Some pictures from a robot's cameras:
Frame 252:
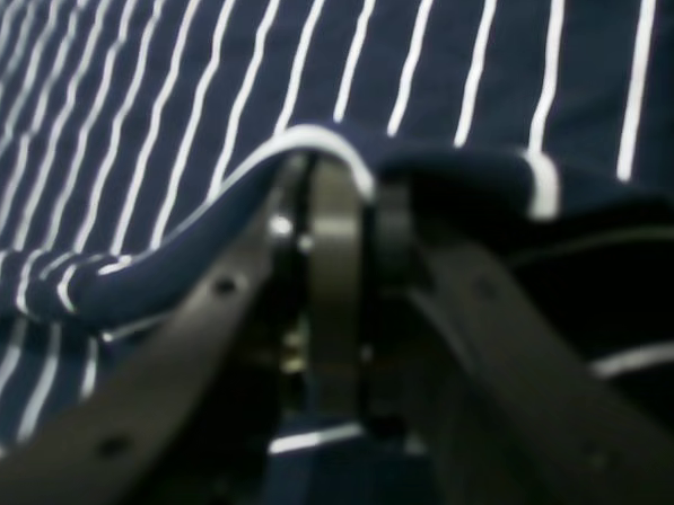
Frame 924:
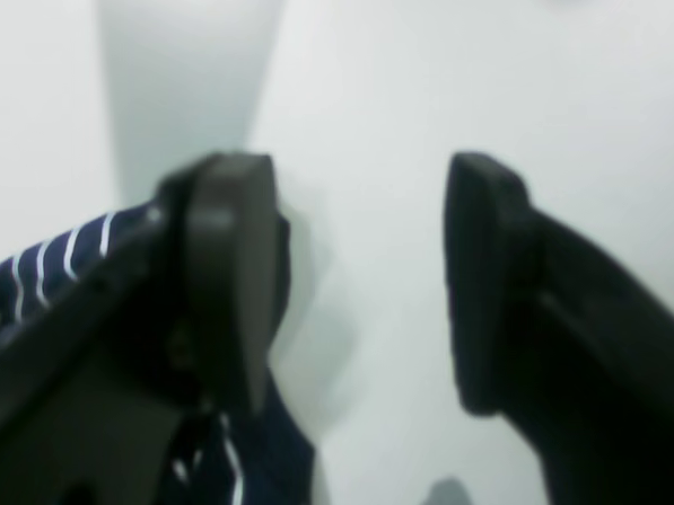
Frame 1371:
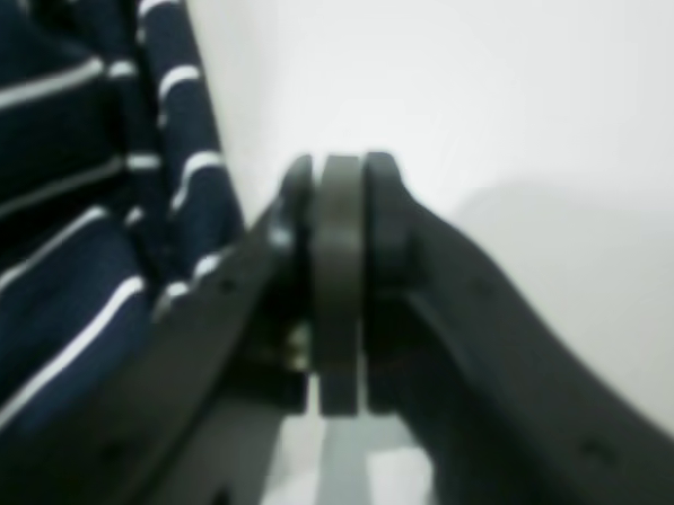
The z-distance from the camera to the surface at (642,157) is 4 inches.
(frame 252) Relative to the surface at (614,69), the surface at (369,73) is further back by 2 inches.
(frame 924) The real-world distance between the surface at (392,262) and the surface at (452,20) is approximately 4 inches.
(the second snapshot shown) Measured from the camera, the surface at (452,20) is 9 inches away.
